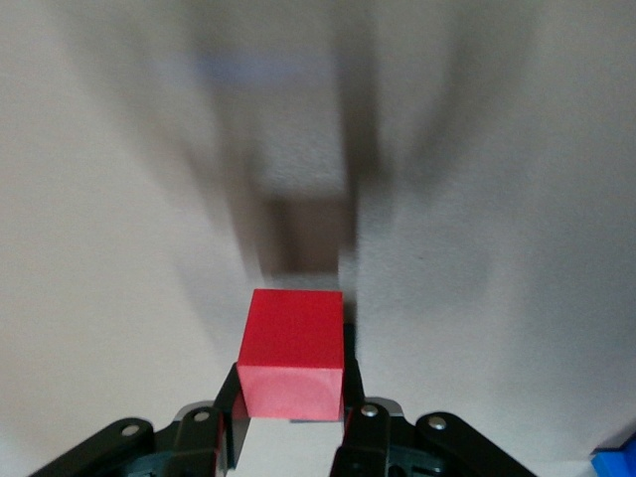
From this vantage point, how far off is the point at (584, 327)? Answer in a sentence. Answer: The image puts the point at (584, 327) at a depth of 20.4 cm.
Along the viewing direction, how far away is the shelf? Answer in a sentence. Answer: I don't see a shelf.
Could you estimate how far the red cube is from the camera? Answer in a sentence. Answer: Measured from the camera, the red cube is 13.0 cm away.
